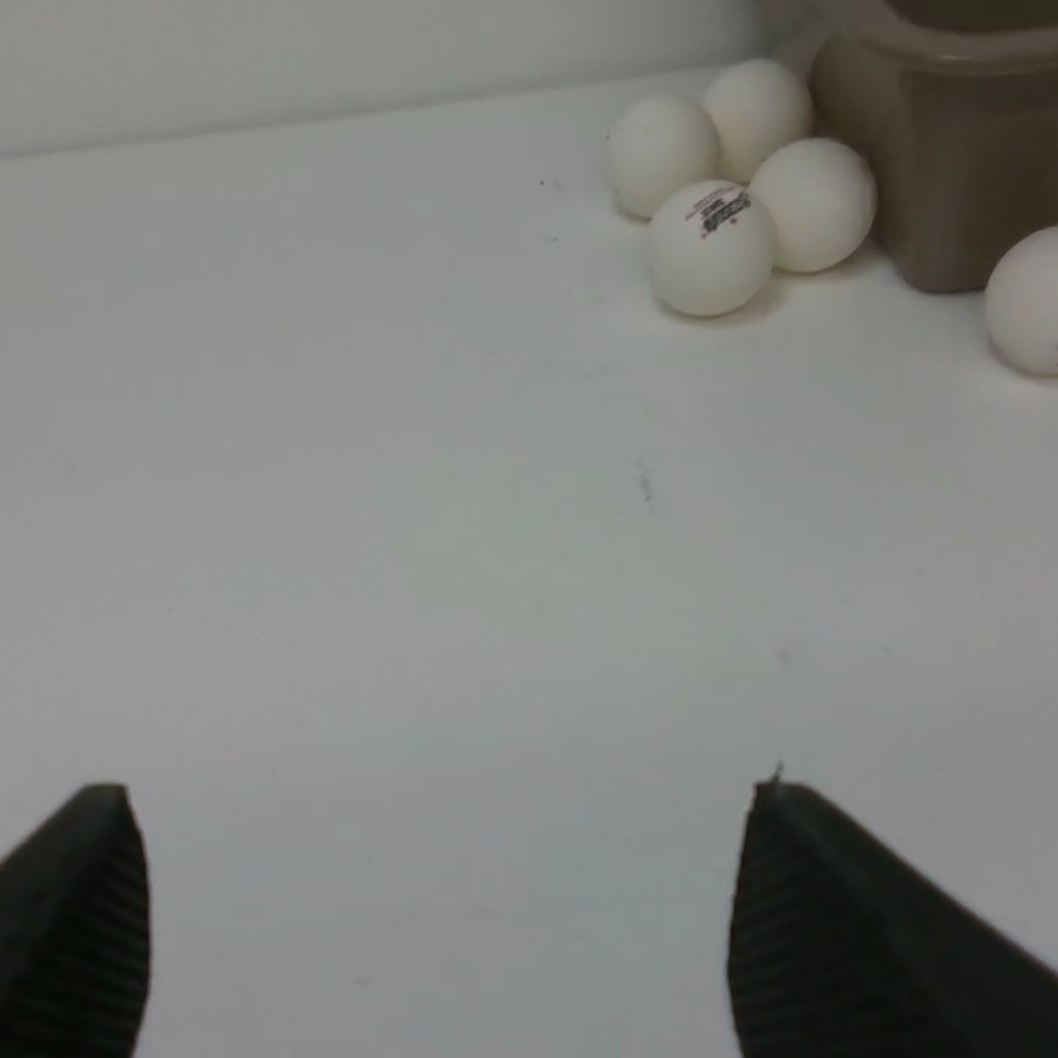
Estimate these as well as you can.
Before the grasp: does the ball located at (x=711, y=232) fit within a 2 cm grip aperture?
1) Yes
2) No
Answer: 2
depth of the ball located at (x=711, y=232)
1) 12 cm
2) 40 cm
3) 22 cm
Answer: 2
